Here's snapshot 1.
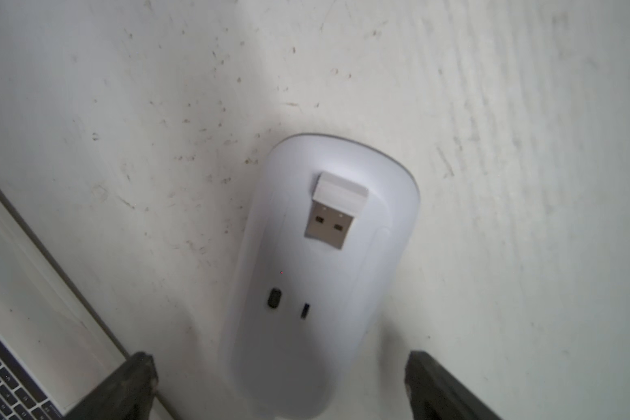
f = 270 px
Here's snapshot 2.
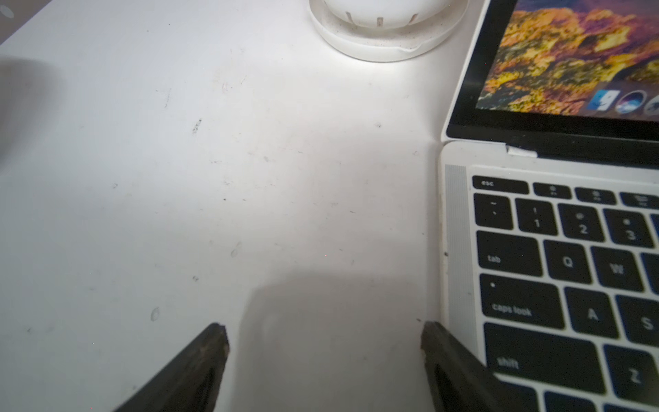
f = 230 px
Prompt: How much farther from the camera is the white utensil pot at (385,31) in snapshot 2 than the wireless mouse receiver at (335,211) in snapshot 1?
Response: 6.8 centimeters.

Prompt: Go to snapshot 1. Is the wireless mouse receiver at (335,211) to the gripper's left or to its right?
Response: Right.

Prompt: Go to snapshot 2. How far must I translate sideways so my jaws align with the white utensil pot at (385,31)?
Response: 4.0 centimeters to the right.

